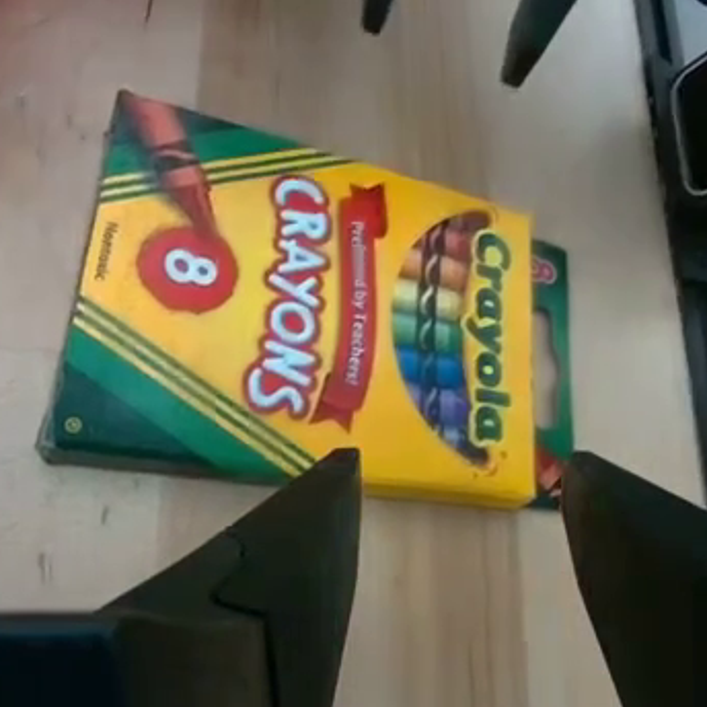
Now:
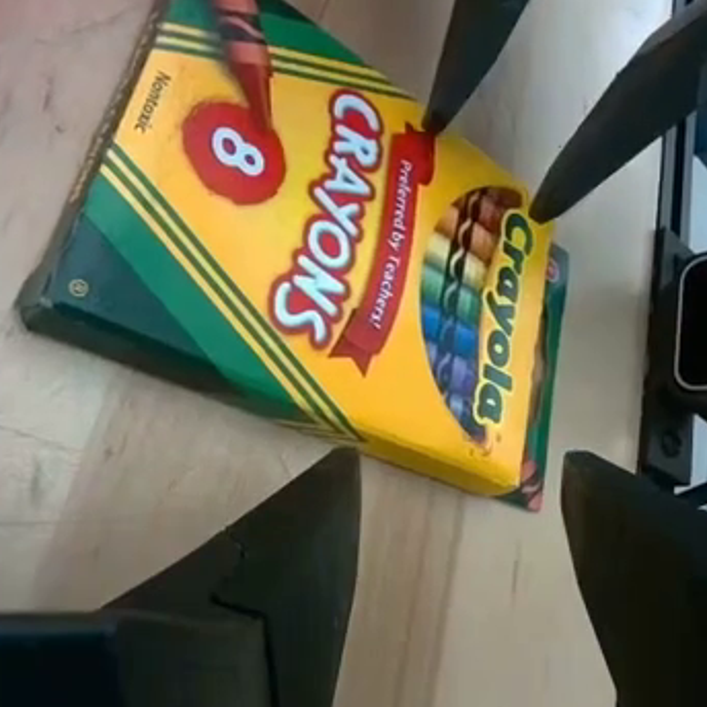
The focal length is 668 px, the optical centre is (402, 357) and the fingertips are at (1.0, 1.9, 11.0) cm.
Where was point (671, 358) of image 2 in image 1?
[679, 173]
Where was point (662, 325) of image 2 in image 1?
[667, 145]
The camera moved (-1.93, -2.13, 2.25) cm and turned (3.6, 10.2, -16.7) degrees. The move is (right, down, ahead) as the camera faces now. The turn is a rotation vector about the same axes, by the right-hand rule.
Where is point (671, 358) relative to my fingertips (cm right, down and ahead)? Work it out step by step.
Same point in image 1: (679, 173)
Lens distortion: small
Corrected for the turn = (679, 173) rotated by (-3.6, -10.2, 16.7) degrees = (579, 291)
Parallax in x = 579 - 671 = -92 px
Pixels from centre = 579 - 402 = 177 px
Depth = (focal length · move right - pixels from centre · move ahead) / parallax = (668 · (-1.93) - 177 · 2.25) / (-92) = (-1289.24 - 398.25) / (-92) = -1687.49 / (-92) = 18.3 cm
Right of the camera = (x - centre x) · depth / focal length = (671 - 402) · 18.3 / 668 = 7.4 cm
Down from the camera = (y - centre y) · depth / focal length = (358 - 357) · 18.3 / 668 = 0.0 cm
From the fingertips = (right, down, depth) - fingertips = (7.4, 0.0, 18.3) - (1.0, 1.9, 11.0) = (6.4, -1.9, 7.3) cm
Would the fingertips close on that exact spot? no
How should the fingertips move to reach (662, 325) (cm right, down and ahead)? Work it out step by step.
Same point in image 1: (667, 145)
Lens distortion: small
Corrected for the turn = (667, 145) rotated by (-3.6, -10.2, 16.7) degrees = (575, 263)
Parallax in x = 575 - 662 = -87 px
Pixels from centre = 575 - 402 = 173 px
Depth = (focal length · move right - pixels from centre · move ahead) / parallax = (668 · (-1.93) - 173 · 2.25) / (-87) = (-1289.24 - 389.25) / (-87) = -1678.49 / (-87) = 19.3 cm
Right of the camera = (x - centre x) · depth / focal length = (662 - 402) · 19.3 / 668 = 7.5 cm
Down from the camera = (y - centre y) · depth / focal length = (325 - 357) · 19.3 / 668 = -0.9 cm
From the fingertips = (right, down, depth) - fingertips = (7.5, -0.9, 19.3) - (1.0, 1.9, 11.0) = (6.5, -2.8, 8.3) cm
Would the fingertips close on that exact spot? no
